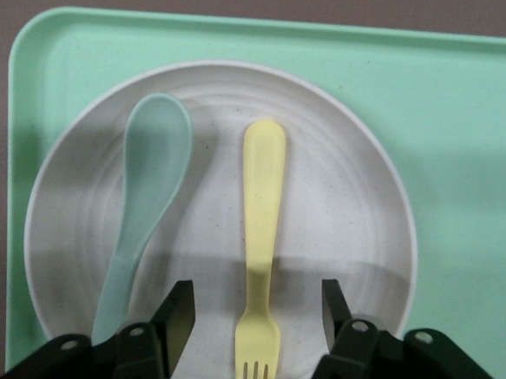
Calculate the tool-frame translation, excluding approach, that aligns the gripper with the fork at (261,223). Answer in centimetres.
0.1cm right / 3.0cm up
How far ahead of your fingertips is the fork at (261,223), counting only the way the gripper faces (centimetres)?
2.0cm
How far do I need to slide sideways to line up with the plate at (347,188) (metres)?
0.048m right
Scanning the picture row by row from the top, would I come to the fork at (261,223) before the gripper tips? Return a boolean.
true
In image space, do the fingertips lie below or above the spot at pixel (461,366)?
above
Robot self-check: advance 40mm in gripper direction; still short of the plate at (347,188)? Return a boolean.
false
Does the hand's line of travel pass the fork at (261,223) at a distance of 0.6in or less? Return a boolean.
false
